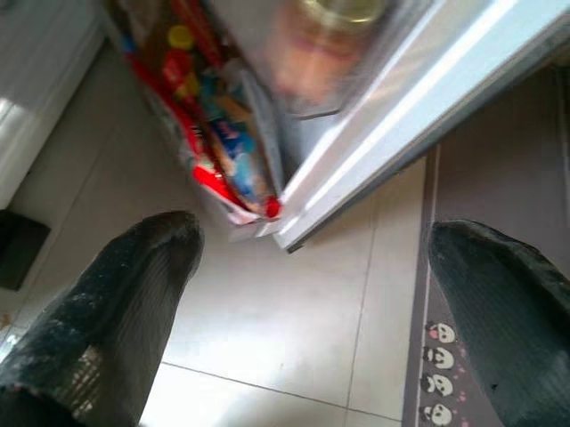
> depth of the spot at [243, 310]
Give it in centimetres. Roughly is fine. Number only.
68
> Between the spot at [148, 263] and the spot at [365, 383], which is nearer the lens?
spot at [148, 263]
> Check if the spot at [525, 377] is closer to camera than the spot at [300, 366].
yes
> Roughly how far is the spot at [300, 366] from the spot at [148, 263] in the actual scene? Give it in centimetres. Roughly is fine. Number only.
68
> How far into the scene is the spot at [478, 324], counting from the camera? Give it in centimetres. Roughly is fine. Number only.
8
> Report the depth value at the spot at [418, 189]. Give it in centimetres. Roughly is fine. Number only.
90
> The spot at [365, 383] and the spot at [418, 189]: distance? Give it in centimetres. Roughly is fine. Number only.
48
